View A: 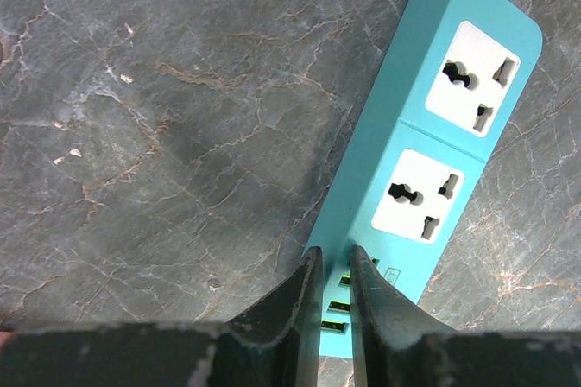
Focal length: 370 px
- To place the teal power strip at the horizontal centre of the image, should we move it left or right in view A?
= left
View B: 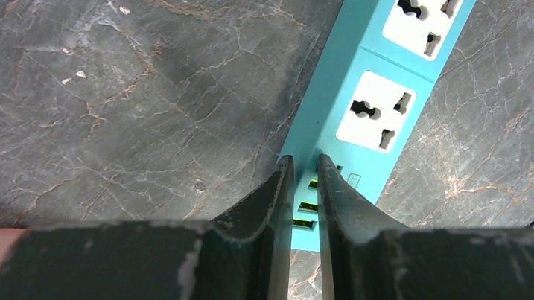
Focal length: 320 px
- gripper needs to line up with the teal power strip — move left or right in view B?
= right
